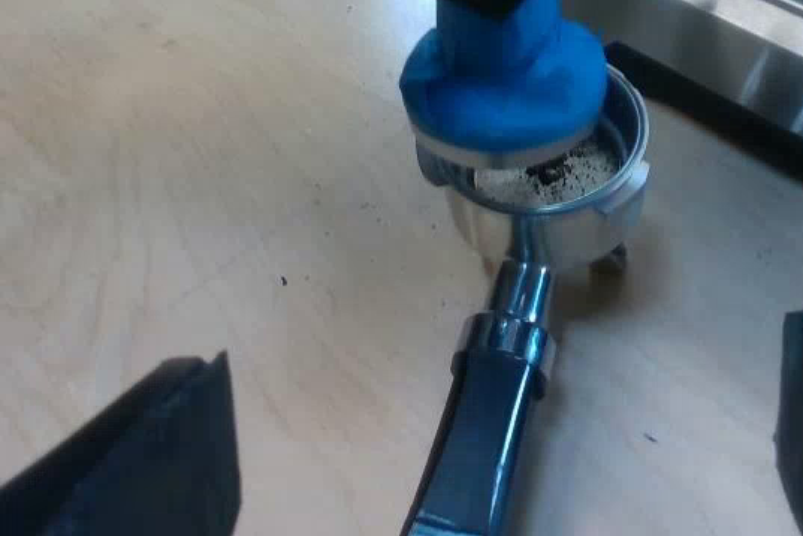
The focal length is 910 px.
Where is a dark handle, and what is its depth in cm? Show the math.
Pixel: (464, 493)
Endpoints: (436, 438), (516, 463)
Size in pixels = √((516 − 436)² + (463 − 438)²) = 84 px
Actual size ≈ 2.0 cm
Depth = focal length × actual size / size in pixels = 910 × 2.0 / 84 = 21.7 cm
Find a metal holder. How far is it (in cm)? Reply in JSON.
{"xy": [503, 358], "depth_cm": 23.3}
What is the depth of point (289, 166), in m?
0.34
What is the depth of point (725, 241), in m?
0.30
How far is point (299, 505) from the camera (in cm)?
24.9
